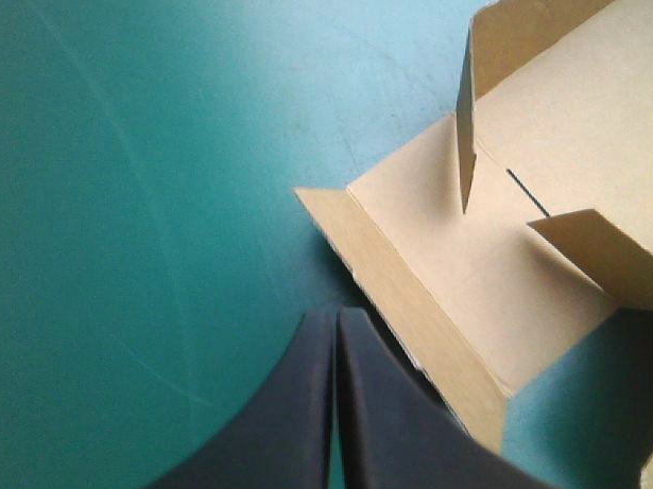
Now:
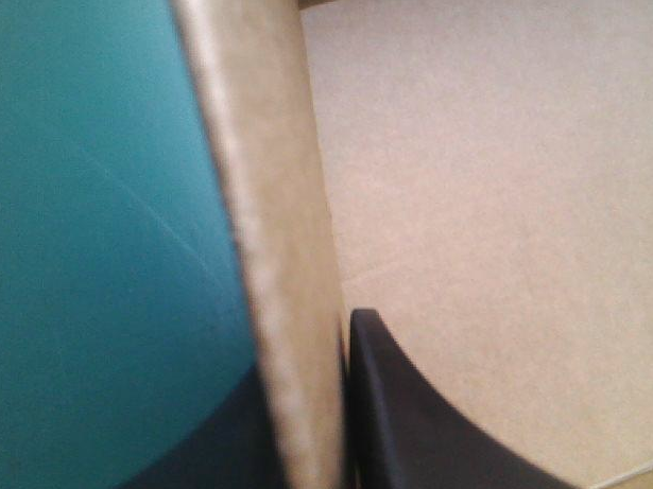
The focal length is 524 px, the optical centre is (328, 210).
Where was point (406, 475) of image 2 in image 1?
on the gripper
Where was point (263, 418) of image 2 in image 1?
on the gripper
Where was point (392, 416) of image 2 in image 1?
on the gripper
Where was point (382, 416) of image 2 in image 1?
on the gripper
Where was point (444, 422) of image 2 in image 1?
on the gripper
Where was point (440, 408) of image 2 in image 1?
on the gripper
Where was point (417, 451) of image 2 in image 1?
on the gripper
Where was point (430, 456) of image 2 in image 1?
on the gripper
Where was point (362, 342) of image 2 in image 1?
on the gripper
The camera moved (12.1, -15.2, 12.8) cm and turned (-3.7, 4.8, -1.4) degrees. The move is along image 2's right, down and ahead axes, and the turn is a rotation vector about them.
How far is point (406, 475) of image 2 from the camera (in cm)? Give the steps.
Match in image 1: it moves with the camera, so can't triangulate
Estimated depth ≈ 6.0 cm
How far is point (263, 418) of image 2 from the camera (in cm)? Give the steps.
Match in image 1: it moves with the camera, so can't triangulate
Estimated depth ≈ 7.5 cm
